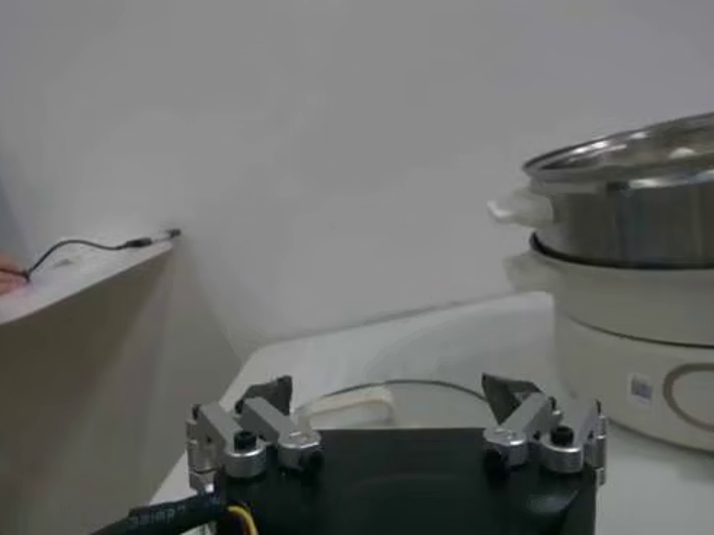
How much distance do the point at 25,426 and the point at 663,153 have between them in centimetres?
113.5

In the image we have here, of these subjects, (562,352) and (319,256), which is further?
(319,256)

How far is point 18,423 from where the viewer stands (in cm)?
91.9

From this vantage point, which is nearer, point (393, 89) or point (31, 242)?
point (393, 89)

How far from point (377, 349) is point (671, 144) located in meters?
0.43

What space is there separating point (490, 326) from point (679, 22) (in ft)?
1.55

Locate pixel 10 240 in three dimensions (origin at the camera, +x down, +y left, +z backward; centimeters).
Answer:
(-4.6, 59.6, -82.3)

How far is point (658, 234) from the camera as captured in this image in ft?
1.01

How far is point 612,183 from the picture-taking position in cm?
31.9

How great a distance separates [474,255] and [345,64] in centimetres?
34.2

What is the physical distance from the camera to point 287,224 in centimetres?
76.6

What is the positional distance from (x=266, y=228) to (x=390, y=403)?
14.89 inches

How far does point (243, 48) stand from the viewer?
70.5 centimetres

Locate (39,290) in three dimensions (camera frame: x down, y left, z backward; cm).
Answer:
(2.6, 36.6, -55.1)

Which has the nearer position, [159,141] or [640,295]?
[640,295]

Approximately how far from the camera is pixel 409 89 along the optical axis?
0.69m

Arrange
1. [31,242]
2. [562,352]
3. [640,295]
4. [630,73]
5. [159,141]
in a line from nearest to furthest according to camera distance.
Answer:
[640,295]
[562,352]
[630,73]
[159,141]
[31,242]

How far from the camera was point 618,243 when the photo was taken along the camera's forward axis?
1.083 feet

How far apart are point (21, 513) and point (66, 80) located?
0.87m

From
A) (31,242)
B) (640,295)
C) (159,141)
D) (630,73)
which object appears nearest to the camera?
(640,295)

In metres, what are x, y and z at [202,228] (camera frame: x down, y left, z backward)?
(-0.062, 0.251, -0.783)

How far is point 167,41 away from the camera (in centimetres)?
71.3

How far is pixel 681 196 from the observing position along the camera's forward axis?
29.1cm
